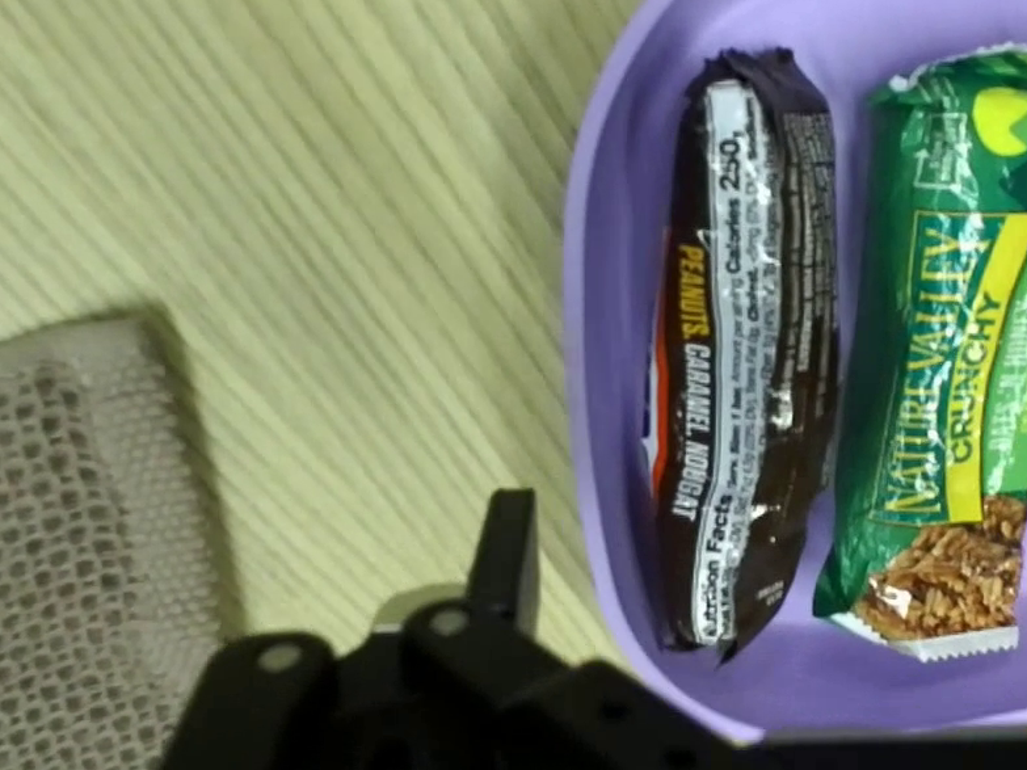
Query: If you faced the camera, which of your ears, right or left, would be farther from the dark brown bar near column 745, row 346?
Result: Right.
Query: Is the horizontal gap from the dark brown bar near column 745, row 346 to the left edge bigger than half the image width?
Result: Yes.
Query: Which edge of the photo, left or right, is the green Nature Valley bar near column 952, row 360 nearer to?
Result: Right.
